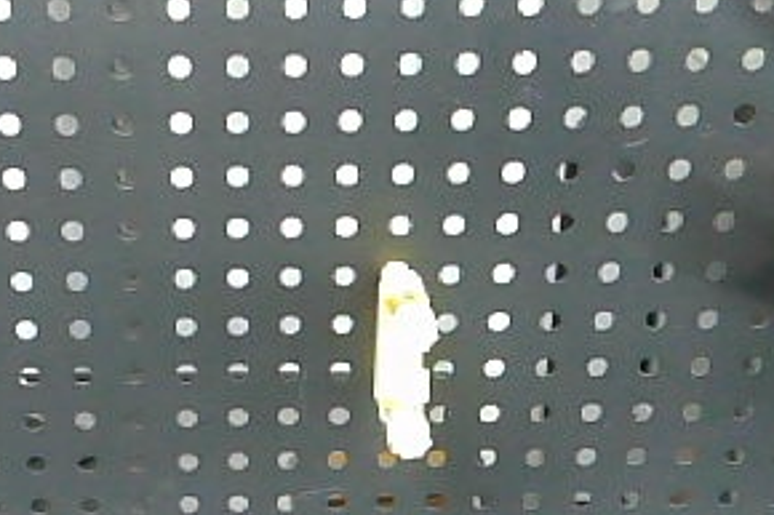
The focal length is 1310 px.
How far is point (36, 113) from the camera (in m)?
0.364
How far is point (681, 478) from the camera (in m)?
0.424
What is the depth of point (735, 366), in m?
0.407
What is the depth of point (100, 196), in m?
0.375
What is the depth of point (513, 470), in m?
0.418
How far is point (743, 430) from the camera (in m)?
0.417
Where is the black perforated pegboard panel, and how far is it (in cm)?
(17, 374), 39.9 cm
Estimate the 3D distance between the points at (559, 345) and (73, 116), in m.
0.160
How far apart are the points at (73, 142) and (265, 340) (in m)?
0.083
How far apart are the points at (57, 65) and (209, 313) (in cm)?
8.5
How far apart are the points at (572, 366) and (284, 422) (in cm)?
9.0
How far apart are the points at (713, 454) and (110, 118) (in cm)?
21.8
